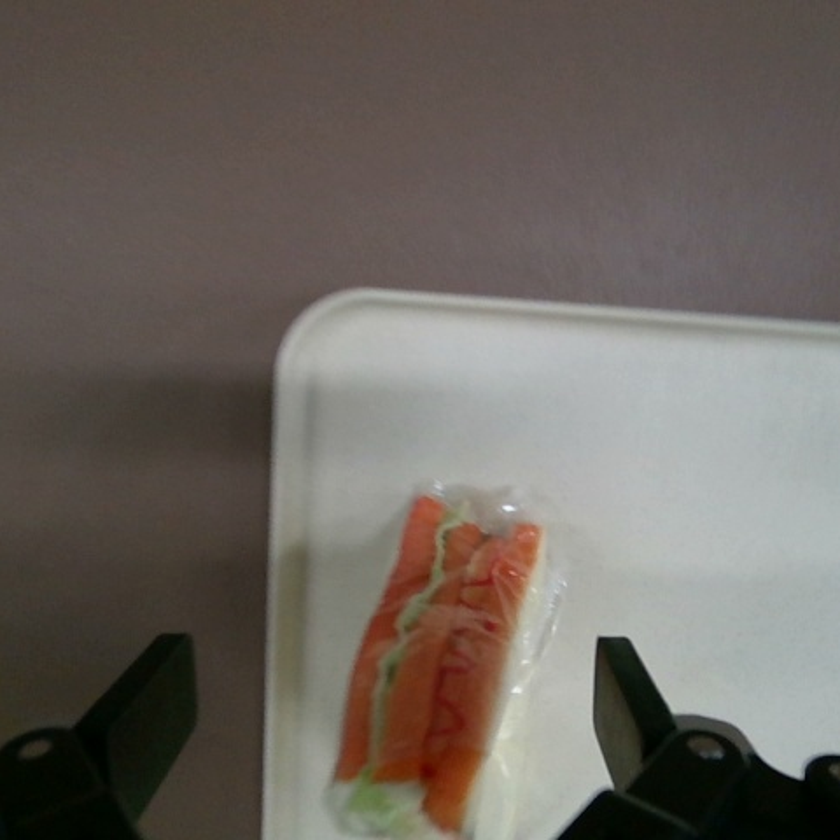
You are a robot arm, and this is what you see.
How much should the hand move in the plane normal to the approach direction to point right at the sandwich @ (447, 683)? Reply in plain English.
You'd move 0.011 meters right and 0.025 meters down.
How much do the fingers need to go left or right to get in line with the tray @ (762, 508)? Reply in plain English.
Something like 0.135 meters right.
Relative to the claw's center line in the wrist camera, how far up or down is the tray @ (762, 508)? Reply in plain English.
Shift 0.004 meters up to line up.
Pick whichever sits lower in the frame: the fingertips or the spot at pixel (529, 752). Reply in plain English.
The spot at pixel (529, 752) is lower in the frame.
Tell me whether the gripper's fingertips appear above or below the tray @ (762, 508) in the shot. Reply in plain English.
The gripper's fingertips appear below the tray @ (762, 508) in the shot.
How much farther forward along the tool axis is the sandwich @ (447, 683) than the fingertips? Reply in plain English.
0.027 meters ahead.
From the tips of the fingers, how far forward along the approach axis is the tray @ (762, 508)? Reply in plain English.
Something like 0.103 meters.
